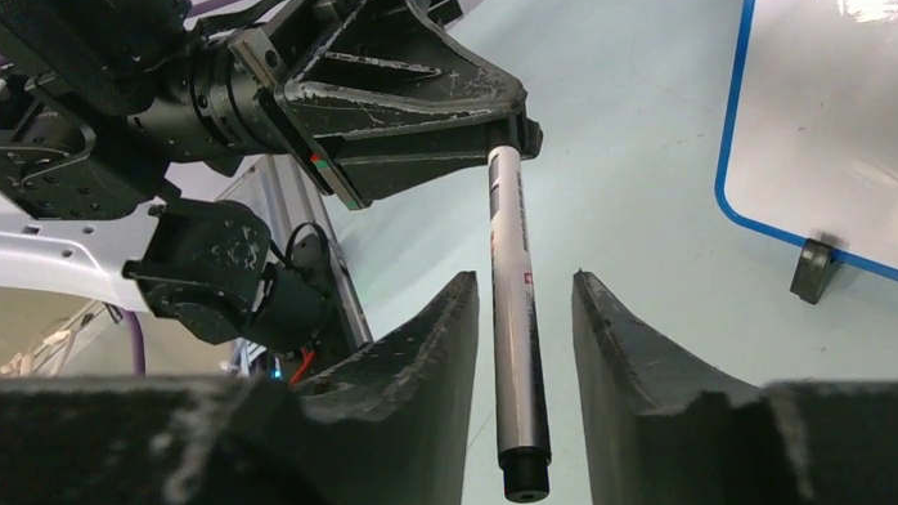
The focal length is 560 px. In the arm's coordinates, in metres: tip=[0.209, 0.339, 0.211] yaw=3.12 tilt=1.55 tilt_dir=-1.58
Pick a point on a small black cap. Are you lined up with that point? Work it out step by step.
Small black cap: pixel (524, 463)
Where the gripper would land, going straight down: (525, 284)
Offset right in the image ≈ 0.009 m
Offset up in the image ≈ -0.051 m
Image right, in the arm's axes = (cos(yaw), sin(yaw)) = (cos(3.12), sin(3.12)) = (-1.000, 0.022)
Image up, in the arm's axes = (-sin(yaw), cos(yaw)) = (-0.022, -1.000)
Move = offset right × image right + offset up × image up = 0.009 × (-1.000, 0.022) + (-0.051) × (-0.022, -1.000) = (-0.008, 0.051) m
New position = tip + move = (0.209, 0.339) + (-0.008, 0.051) = (0.201, 0.390) m
Length of the move = √((-0.008)² + 0.051²) = 0.052 m
Lined up (within 0.02 m)? 0.052 ≥ 0.02, so no
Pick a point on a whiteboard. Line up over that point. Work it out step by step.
Whiteboard: pixel (896, 134)
Where the gripper would land, going straight down: (525, 284)
Offset right in the image ≈ 0.127 m
Offset up in the image ≈ 0.106 m
Image right, in the arm's axes = (cos(yaw), sin(yaw)) = (cos(3.12), sin(3.12)) = (-1.000, 0.022)
Image up, in the arm's axes = (-sin(yaw), cos(yaw)) = (-0.022, -1.000)
Move = offset right × image right + offset up × image up = 0.127 × (-1.000, 0.022) + 0.106 × (-0.022, -1.000) = (-0.129, -0.103) m
New position = tip + move = (0.209, 0.339) + (-0.129, -0.103) = (0.080, 0.236) m
Length of the move = √((-0.129)² + (-0.103)²) = 0.165 m
Lined up already (within 0.02 m)? 0.165 ≥ 0.02, so no
